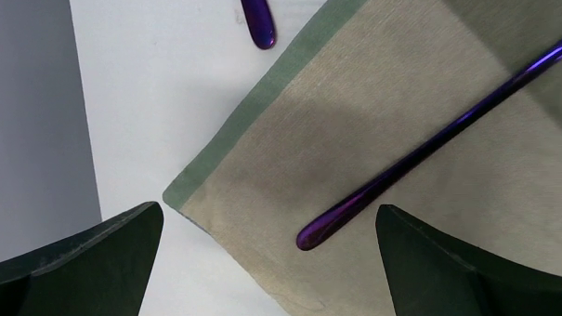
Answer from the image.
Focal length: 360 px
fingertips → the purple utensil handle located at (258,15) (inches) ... 3
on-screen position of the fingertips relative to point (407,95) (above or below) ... below
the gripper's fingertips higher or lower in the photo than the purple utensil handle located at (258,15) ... lower
